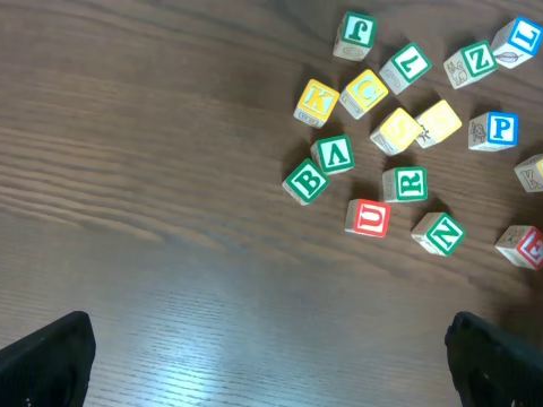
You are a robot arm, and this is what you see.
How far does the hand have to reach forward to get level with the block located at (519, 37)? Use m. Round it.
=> 0.31 m more.
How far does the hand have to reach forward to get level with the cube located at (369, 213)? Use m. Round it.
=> 0.22 m more.
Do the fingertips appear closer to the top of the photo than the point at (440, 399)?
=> Yes.
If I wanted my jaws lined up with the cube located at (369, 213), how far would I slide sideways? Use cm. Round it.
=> About 9 cm right.
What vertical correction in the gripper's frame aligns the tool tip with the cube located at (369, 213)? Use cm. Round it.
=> The up/down offset of the cube located at (369, 213) from the tool axis, in the gripper's own frame, is 8 cm down.
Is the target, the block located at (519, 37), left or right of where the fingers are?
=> The answer is right.
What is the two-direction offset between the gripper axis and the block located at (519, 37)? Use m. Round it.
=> It's 0.24 m right and 0.06 m up in the gripper's frame.
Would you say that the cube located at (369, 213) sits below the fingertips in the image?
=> No.
